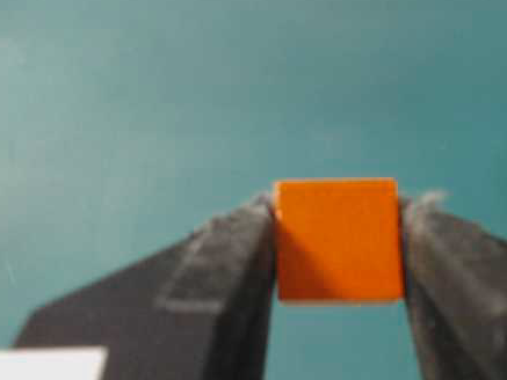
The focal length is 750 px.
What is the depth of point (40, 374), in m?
0.072
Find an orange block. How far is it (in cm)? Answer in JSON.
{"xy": [337, 225], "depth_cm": 13.6}
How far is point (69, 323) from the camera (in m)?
0.082
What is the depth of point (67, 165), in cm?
34.1
